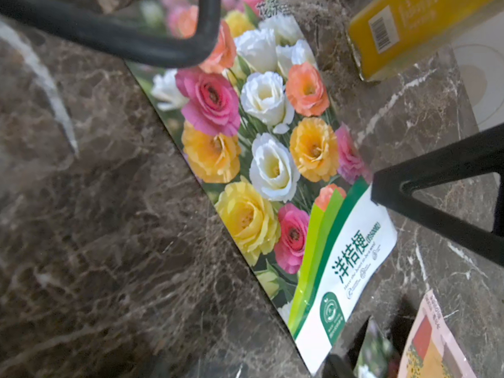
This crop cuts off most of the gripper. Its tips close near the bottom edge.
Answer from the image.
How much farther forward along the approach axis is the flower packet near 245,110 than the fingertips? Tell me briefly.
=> 85mm in the pointing direction.
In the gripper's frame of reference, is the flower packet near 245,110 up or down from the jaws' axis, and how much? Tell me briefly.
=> Go 66mm up.
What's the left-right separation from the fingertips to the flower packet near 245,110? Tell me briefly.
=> 2mm right, more or less.
